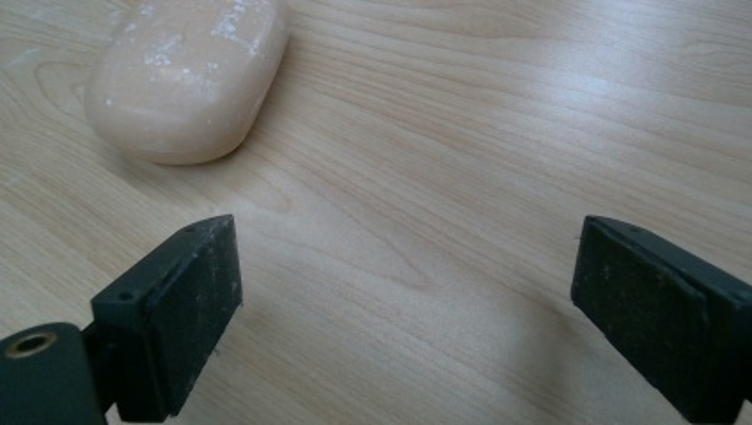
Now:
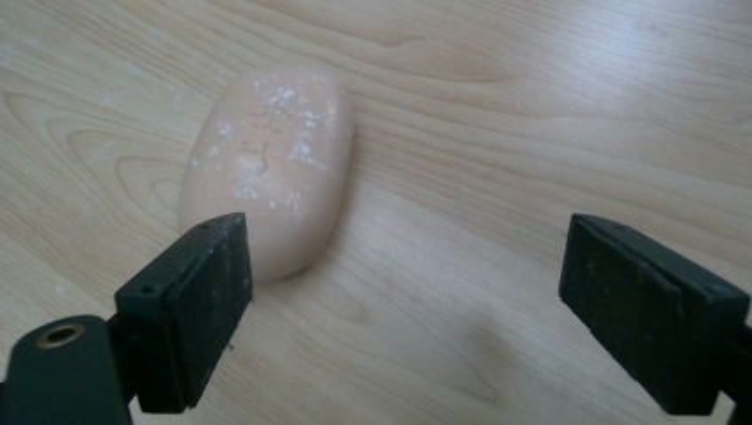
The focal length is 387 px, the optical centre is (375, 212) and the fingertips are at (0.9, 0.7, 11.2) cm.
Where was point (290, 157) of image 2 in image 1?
[212, 33]
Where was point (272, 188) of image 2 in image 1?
[187, 57]
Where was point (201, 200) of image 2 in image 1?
[109, 68]
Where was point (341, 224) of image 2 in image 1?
[267, 119]
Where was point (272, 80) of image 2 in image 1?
out of view
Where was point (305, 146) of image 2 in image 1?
[231, 25]
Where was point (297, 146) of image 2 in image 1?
[221, 24]
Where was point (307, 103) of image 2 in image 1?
out of view
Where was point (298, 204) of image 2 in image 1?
[215, 74]
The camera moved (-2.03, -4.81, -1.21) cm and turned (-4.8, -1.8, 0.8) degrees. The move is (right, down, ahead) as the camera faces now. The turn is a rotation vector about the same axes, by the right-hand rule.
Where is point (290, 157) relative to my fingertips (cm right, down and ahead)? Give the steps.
Same point in image 1: (212, 33)
Lens distortion: small
Corrected for the turn = (212, 33) rotated by (4.8, 1.8, -0.8) degrees = (217, -3)
Disparity in y = -3 - 157 = -160 px
Pixels from centre = -3 - 212 = -215 px
Depth = (focal length × move down - pixels from centre × move ahead) / disparity = (387 × (-4.81) - (-215) × (-1.21)) / (-160) = (-1861.47 - 260.15) / (-160) = -2121.62 / (-160) = 13.3 cm
Right of the camera = (x - centre x) × depth / focal length = (290 - 375) × 13.3 / 387 = -2.9 cm
Down from the camera = (y - centre y) × depth / focal length = (157 - 212) × 13.3 / 387 = -1.9 cm
From the fingertips = (right, down, depth) - fingertips = (-2.9, -1.9, 13.3) - (0.9, 0.7, 11.2) = (-3.8, -2.6, 2.1) cm
Is that point where the fingertips would close? no
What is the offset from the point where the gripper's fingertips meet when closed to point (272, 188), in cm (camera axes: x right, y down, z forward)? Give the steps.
Same point in image 1: (187, 57)
Lens distortion: small
Corrected for the turn = (187, 57) rotated by (4.8, 1.8, -0.8) degrees = (193, 23)
Disparity in y = 23 - 188 = -165 px
Pixels from centre = 23 - 212 = -189 px
Depth = (focal length × move down - pixels from centre × move ahead) / disparity = (387 × (-4.81) - (-189) × (-1.21)) / (-165) = (-1861.47 - 228.69) / (-165) = -2090.16 / (-165) = 12.7 cm
Right of the camera = (x - centre x) × depth / focal length = (272 - 375) × 12.7 / 387 = -3.4 cm
Down from the camera = (y - centre y) × depth / focal length = (188 - 212) × 12.7 / 387 = -0.8 cm
From the fingertips = (right, down, depth) - fingertips = (-3.4, -0.8, 12.7) - (0.9, 0.7, 11.2) = (-4.3, -1.5, 1.5) cm
Is that point where the fingertips would close? no
